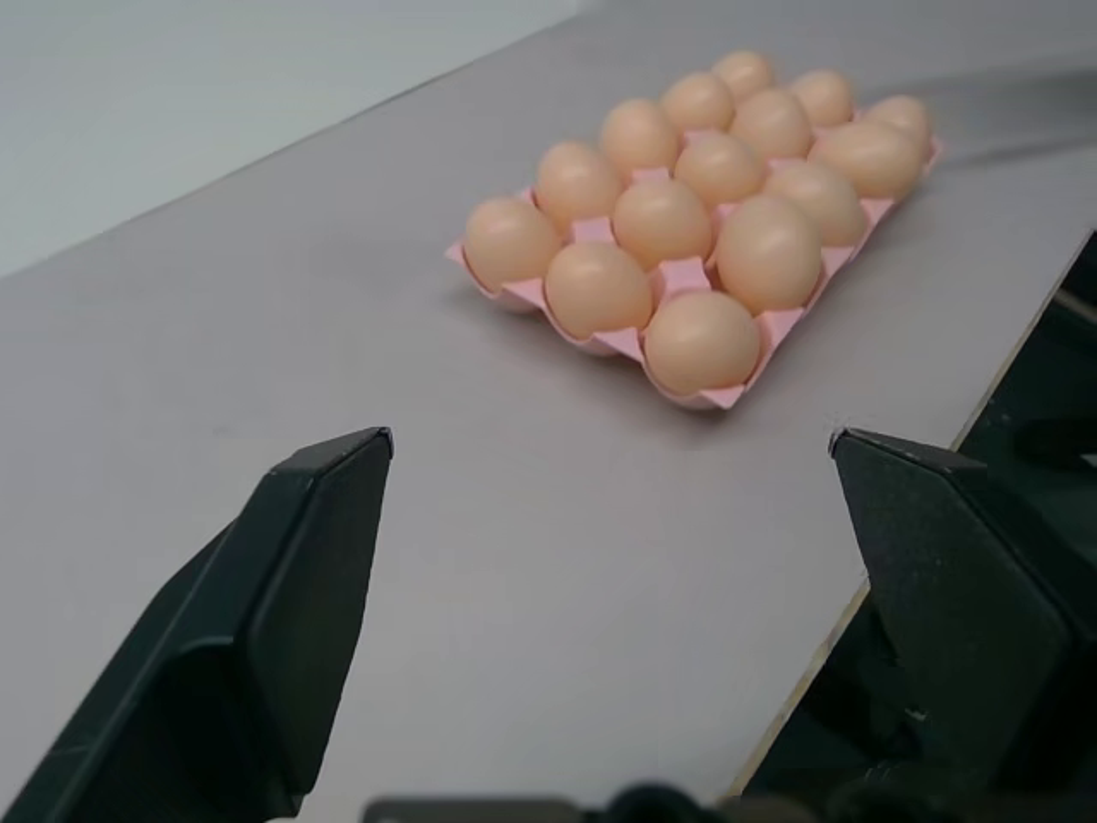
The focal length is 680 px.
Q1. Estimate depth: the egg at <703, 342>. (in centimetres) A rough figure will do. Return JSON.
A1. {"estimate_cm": 23}

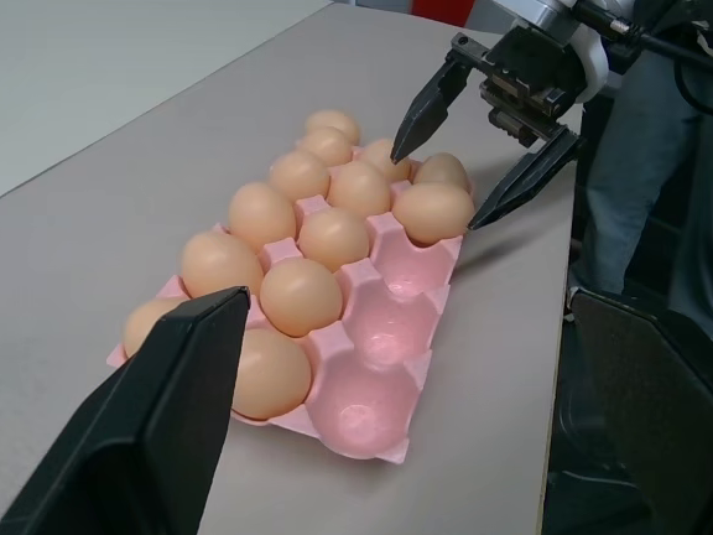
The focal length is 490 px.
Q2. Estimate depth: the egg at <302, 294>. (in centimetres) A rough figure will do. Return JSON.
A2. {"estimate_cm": 22}

